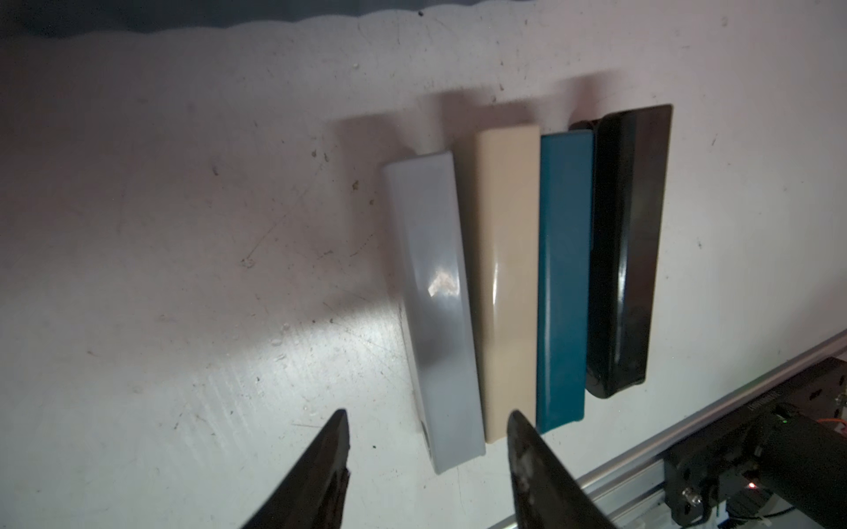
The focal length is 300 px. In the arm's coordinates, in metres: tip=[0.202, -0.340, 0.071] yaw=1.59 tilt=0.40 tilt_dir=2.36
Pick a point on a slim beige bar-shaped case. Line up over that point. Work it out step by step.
Slim beige bar-shaped case: at (498, 158)
Where the gripper would land: (390, 345)
Error right in the image ~ 0.037 m
Error up in the image ~ 0.081 m
Image right, in the arm's axes = (cos(yaw), sin(yaw)) = (cos(1.59), sin(1.59)) = (-0.019, 1.000)
Image up, in the arm's axes = (-sin(yaw), cos(yaw)) = (-1.000, -0.019)
Move = error right * image right + error up * image up = 0.037 * (-0.019, 1.000) + 0.081 * (-1.000, -0.019) = (-0.082, 0.035) m
Target = tip + move = (0.202, -0.340) + (-0.082, 0.035) = (0.120, -0.305) m
Distance to move = sqrt((-0.082)**2 + 0.035**2) = 0.089 m
Already lined up (within 0.02 m)? 0.089 >= 0.02, so no
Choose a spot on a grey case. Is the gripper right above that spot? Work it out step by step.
Grey case: at (419, 179)
Where the gripper would land: (390, 345)
Error right in the image ~ 0.006 m
Error up in the image ~ 0.074 m
Image right, in the arm's axes = (cos(yaw), sin(yaw)) = (cos(1.59), sin(1.59)) = (-0.019, 1.000)
Image up, in the arm's axes = (-sin(yaw), cos(yaw)) = (-1.000, -0.019)
Move = error right * image right + error up * image up = 0.006 * (-0.019, 1.000) + 0.074 * (-1.000, -0.019) = (-0.074, 0.005) m
Target = tip + move = (0.202, -0.340) + (-0.074, 0.005) = (0.128, -0.335) m
Distance to move = sqrt((-0.074)**2 + 0.005**2) = 0.074 m
Lined up (within 0.02 m)? 0.074 >= 0.02, so no
